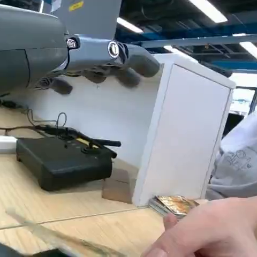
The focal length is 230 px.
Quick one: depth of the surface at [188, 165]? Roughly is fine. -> The camera sees the surface at [188, 165] at a depth of 0.42 metres.
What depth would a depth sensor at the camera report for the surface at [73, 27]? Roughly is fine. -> The surface at [73, 27] appears at a camera distance of 0.58 metres.
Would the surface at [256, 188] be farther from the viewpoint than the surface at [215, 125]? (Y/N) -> Y
